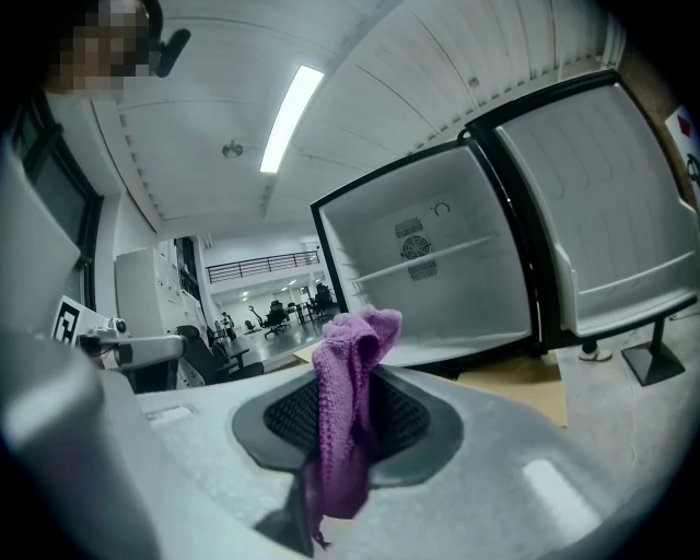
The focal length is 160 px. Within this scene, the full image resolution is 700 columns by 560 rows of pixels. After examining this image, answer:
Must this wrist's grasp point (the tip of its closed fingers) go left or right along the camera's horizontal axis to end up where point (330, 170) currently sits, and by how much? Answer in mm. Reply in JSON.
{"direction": "left", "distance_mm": 315}

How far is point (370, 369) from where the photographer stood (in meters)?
0.084

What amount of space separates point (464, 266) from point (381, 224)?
0.957ft

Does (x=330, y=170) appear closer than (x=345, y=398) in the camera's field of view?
No

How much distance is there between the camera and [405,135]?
1854mm

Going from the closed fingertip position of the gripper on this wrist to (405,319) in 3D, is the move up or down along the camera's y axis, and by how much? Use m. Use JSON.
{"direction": "down", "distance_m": 0.073}

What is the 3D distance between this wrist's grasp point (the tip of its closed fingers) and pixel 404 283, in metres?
0.449

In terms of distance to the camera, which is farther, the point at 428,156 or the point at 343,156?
the point at 343,156

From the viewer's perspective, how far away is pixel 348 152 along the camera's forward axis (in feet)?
6.616

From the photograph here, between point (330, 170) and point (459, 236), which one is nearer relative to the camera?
point (459, 236)

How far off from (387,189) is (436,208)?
199 millimetres

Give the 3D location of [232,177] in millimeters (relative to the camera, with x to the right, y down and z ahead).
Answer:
(-1582, -1379, 1704)

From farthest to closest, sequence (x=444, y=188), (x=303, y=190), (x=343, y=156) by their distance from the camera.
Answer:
(x=303, y=190) → (x=343, y=156) → (x=444, y=188)

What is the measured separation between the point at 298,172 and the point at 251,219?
1310 millimetres

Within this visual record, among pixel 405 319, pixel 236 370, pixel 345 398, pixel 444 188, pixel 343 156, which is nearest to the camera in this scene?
pixel 345 398

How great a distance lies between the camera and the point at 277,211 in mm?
2894

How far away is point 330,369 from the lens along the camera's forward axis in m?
0.076

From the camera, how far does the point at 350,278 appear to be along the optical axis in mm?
411

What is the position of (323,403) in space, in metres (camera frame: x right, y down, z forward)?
(-0.015, 0.063, 0.073)

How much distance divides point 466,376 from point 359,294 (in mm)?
311

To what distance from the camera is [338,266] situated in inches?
14.78

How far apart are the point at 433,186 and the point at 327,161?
91.49 inches

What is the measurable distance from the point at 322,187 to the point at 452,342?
304.2 centimetres

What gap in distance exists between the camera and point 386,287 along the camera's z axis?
1.770 ft

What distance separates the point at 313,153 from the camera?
1856 millimetres

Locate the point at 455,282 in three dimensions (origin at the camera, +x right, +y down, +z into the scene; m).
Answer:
(0.313, 0.004, 0.451)

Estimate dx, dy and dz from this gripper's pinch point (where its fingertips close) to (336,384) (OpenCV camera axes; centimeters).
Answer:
(-0.1, -0.2, -3.2)
